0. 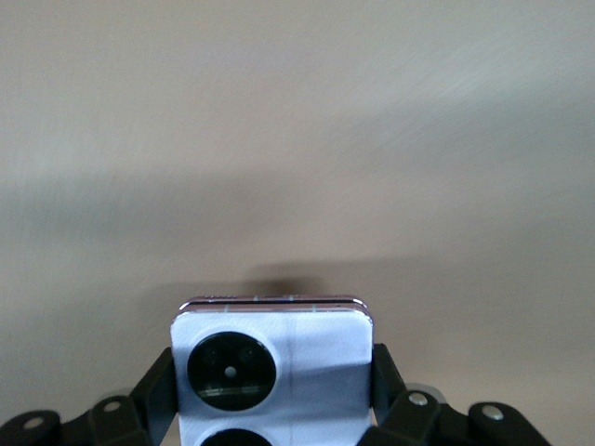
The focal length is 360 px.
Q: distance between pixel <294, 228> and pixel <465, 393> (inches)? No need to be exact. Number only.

5

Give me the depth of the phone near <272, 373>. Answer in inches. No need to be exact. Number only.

5

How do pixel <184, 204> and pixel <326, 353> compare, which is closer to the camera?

pixel <326, 353>

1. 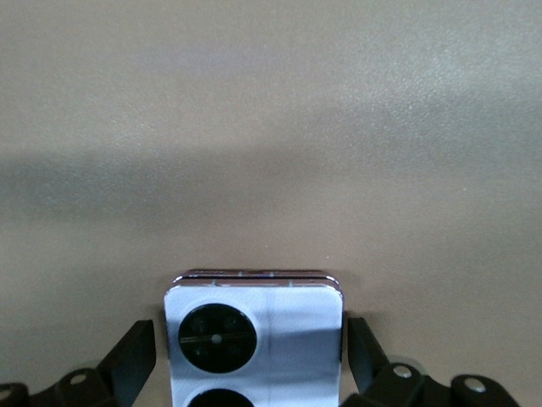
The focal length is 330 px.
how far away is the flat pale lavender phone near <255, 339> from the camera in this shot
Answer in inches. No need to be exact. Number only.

5

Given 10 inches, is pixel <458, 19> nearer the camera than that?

yes

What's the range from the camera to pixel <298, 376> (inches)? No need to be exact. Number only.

5

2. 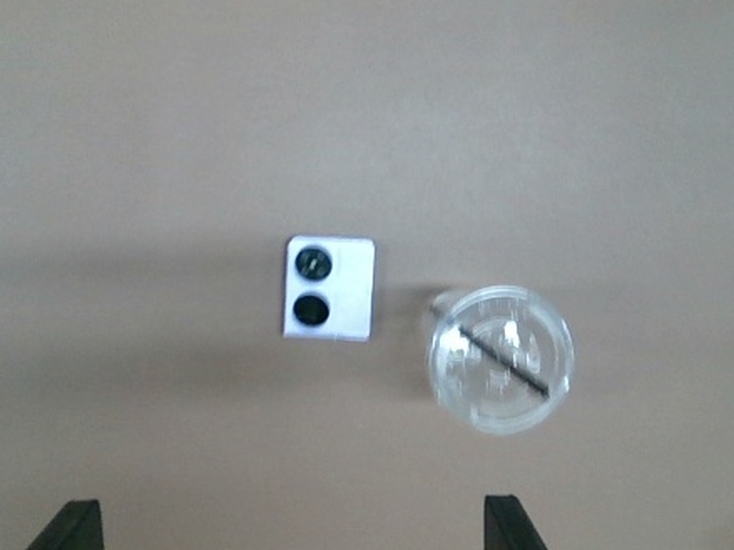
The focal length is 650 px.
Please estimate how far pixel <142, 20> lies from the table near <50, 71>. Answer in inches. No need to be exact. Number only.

3

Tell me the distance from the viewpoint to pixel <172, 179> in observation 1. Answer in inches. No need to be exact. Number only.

5

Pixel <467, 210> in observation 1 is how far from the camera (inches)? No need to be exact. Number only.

5

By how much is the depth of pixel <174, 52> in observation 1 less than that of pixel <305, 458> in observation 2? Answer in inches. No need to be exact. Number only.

18

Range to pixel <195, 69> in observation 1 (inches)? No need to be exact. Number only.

5

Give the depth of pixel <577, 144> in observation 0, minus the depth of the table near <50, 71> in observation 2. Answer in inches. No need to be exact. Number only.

-14

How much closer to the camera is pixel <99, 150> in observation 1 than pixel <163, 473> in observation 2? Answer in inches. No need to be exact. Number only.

17

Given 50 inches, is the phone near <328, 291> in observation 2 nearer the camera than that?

yes

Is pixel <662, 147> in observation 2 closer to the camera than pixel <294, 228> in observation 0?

no

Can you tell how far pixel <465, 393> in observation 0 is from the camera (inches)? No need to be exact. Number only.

8

